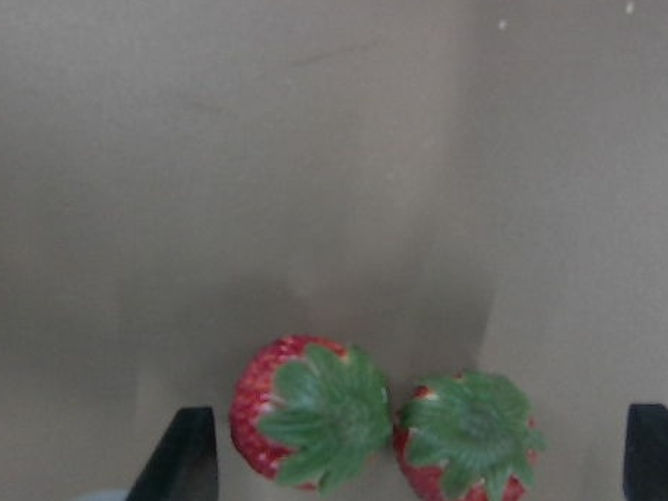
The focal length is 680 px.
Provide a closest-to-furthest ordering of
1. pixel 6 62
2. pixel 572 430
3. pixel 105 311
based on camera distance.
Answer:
pixel 6 62 < pixel 105 311 < pixel 572 430

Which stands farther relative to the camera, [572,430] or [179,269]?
[572,430]

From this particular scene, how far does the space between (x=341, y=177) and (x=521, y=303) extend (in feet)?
0.170

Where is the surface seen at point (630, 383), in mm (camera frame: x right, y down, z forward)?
(74, 33, 167)

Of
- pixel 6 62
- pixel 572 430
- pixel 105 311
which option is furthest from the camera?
pixel 572 430

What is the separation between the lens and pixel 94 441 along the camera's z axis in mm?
160

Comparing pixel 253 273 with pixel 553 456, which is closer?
pixel 253 273

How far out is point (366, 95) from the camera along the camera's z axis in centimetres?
13.4

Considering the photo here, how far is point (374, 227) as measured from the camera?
5.71 inches

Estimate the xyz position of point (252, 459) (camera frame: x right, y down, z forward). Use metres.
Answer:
(-0.016, 0.042, 0.137)

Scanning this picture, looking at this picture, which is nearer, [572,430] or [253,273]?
[253,273]

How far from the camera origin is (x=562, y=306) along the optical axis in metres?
0.156

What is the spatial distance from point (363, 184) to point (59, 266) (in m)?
0.064

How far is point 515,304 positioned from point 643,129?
4.7 cm

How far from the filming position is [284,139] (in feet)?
0.447

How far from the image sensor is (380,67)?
13.2 cm

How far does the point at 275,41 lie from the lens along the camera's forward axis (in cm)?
12.9

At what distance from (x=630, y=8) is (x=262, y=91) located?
7.4 cm

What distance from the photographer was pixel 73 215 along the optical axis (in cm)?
13.9

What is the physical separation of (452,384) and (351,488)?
4.4cm

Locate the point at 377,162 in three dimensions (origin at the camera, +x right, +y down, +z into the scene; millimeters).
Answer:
(9, -18, 139)

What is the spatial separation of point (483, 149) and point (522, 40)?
0.023 m

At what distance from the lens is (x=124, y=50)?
5.03 inches
